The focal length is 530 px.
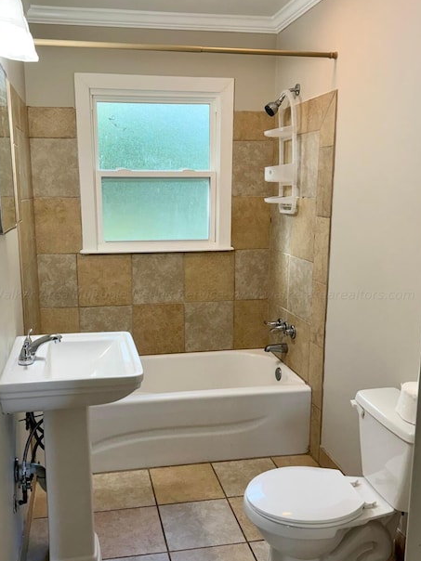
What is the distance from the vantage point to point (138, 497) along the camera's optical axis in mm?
2516

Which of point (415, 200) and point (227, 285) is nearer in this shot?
point (415, 200)

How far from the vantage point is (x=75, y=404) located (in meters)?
1.77

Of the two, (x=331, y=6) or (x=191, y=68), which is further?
(x=191, y=68)

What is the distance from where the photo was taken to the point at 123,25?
3.06 metres

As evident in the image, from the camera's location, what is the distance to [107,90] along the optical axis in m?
3.14

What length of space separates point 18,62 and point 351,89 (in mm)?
1658

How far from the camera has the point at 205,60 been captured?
3230 millimetres

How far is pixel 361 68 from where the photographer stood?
2.35 metres

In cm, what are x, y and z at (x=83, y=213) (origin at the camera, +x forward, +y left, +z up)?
(320, 78, 41)

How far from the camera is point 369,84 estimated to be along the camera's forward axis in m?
2.29

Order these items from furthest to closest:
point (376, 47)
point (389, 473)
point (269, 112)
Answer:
point (269, 112), point (376, 47), point (389, 473)

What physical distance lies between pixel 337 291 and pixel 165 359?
4.26ft

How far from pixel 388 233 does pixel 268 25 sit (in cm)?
174

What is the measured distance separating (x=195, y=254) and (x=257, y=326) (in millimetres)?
666

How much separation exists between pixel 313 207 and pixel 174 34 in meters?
1.35

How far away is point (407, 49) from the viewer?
204 centimetres

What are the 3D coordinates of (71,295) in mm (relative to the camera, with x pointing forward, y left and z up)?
(3256, 873, -97)

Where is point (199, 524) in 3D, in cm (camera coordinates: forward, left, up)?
(232, 5, -109)

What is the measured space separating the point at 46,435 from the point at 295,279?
5.71 feet

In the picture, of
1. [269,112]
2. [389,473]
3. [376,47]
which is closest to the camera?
[389,473]

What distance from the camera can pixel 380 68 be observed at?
7.24 feet
